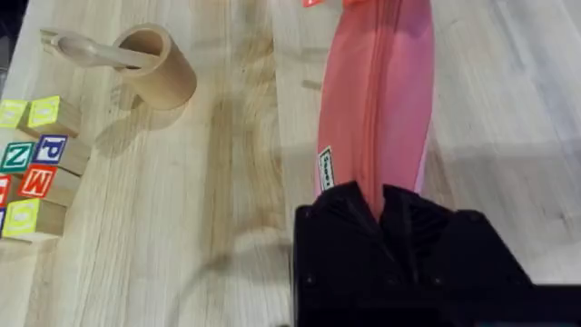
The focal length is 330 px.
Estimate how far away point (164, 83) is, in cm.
30.3
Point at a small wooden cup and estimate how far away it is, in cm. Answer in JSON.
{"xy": [164, 82], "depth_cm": 30.2}
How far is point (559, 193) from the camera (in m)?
0.26
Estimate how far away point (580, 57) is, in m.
0.29
